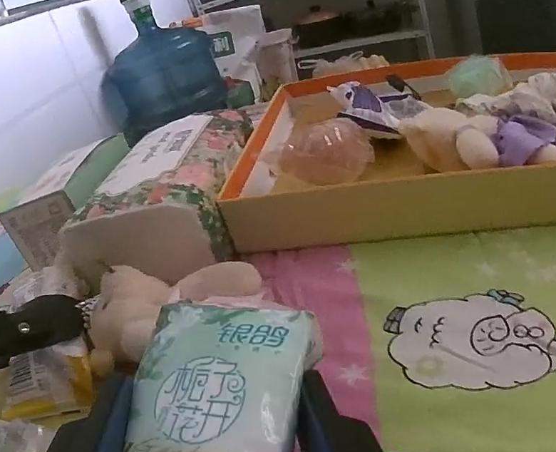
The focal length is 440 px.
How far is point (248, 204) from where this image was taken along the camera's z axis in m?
0.221

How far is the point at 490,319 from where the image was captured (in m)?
0.161

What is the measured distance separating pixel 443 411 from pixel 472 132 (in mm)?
139

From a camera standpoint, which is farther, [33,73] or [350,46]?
[350,46]

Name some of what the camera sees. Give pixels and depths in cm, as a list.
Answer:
- orange-rimmed tray (470,191): 19.3 cm

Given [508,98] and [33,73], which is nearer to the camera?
[508,98]

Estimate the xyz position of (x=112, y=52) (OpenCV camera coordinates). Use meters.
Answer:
(-0.421, -0.472, 1.040)

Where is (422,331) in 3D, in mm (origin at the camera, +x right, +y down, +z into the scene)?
(59, 41, 166)

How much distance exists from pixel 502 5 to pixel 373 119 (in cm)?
172.1

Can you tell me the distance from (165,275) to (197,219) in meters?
0.041

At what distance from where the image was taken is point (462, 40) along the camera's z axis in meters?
1.826

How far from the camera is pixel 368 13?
1828 mm

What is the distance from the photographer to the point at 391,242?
21.7 cm

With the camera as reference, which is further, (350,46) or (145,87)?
(350,46)

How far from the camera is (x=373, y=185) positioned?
0.203 m

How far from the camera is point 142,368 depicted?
0.110m

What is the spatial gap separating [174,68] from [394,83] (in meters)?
0.776

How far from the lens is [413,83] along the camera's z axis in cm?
38.0
